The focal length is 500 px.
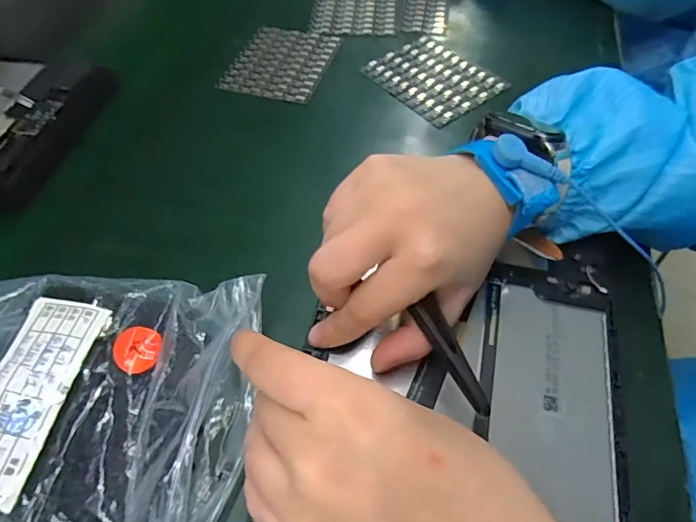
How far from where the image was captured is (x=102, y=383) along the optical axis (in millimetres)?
243

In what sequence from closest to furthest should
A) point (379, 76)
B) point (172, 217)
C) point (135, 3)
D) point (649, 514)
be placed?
point (649, 514)
point (172, 217)
point (379, 76)
point (135, 3)

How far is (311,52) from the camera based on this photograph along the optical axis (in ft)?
1.439

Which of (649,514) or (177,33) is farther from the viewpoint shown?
(177,33)

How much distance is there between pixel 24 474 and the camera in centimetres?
21.9

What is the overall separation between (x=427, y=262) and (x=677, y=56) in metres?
0.537

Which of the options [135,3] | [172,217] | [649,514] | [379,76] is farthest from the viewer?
[135,3]

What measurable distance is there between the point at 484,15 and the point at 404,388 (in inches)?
16.05

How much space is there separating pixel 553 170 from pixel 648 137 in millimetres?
61

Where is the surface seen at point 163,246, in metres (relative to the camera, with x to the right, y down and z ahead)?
(-0.117, -0.009, 0.315)

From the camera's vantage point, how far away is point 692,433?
37.6cm

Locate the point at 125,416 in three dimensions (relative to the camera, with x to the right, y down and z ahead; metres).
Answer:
(-0.108, 0.076, 0.243)

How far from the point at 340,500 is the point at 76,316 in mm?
175

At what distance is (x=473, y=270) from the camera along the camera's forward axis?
0.726 ft

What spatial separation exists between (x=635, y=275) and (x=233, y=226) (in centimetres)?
24.0

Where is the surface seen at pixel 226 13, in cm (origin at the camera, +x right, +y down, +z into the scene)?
(-17.6, -35.7, 72.2)

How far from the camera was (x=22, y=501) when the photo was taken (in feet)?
0.706

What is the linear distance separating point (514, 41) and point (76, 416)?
46.5 cm

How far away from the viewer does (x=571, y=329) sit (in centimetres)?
25.1

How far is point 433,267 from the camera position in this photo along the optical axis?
0.202 meters

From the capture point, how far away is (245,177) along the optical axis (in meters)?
0.347

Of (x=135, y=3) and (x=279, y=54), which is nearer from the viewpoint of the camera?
(x=279, y=54)
